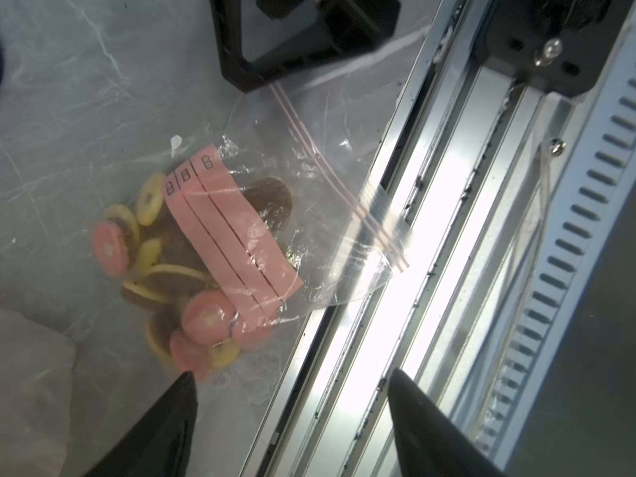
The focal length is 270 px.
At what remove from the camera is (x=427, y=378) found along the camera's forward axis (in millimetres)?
182

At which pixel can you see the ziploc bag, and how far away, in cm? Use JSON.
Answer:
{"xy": [239, 231], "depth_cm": 13.3}

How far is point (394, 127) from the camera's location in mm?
173

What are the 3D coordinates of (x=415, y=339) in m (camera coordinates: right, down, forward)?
(0.062, 0.061, 0.181)

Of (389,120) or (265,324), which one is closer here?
(265,324)

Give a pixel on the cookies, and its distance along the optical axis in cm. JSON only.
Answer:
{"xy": [152, 264], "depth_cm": 13.7}

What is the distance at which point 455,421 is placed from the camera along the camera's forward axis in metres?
0.184

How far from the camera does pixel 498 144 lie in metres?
0.177

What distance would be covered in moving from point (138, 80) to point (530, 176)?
256mm

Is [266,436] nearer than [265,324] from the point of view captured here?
No

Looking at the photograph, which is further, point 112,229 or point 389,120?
point 389,120

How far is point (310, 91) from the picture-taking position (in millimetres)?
169

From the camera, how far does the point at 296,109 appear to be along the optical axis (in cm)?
16.9

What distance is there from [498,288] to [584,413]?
0.302 feet

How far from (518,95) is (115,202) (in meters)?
0.265

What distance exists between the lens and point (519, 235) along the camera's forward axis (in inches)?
7.09

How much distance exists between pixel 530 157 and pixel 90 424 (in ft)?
1.090

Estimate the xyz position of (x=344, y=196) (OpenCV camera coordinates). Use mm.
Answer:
(16, -25, 173)

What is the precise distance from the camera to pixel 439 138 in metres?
0.176
